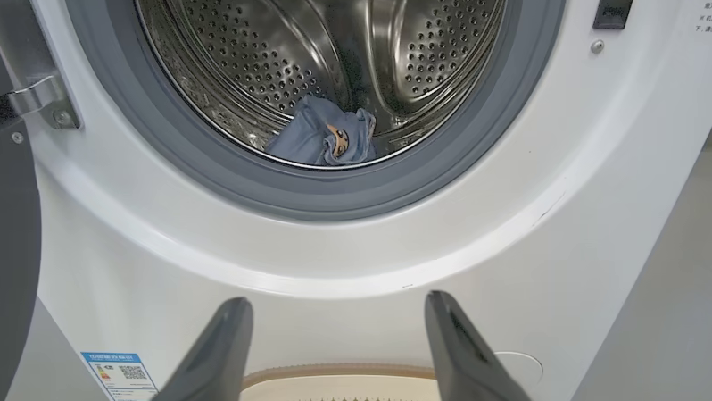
| point 500,288 camera distance | 0.400 m |
| point 200,238 or point 583,396 in front | Point 200,238 |
| viewer distance to point 176,213 | 0.365 m |
| which farther point 641,57 or point 161,302 | Point 161,302 |
| Distance (point 658,10, point 161,302) | 0.453 m |
| point 658,10 range from camera | 0.273 m |
| d(point 200,238, point 500,288) | 0.277 m |
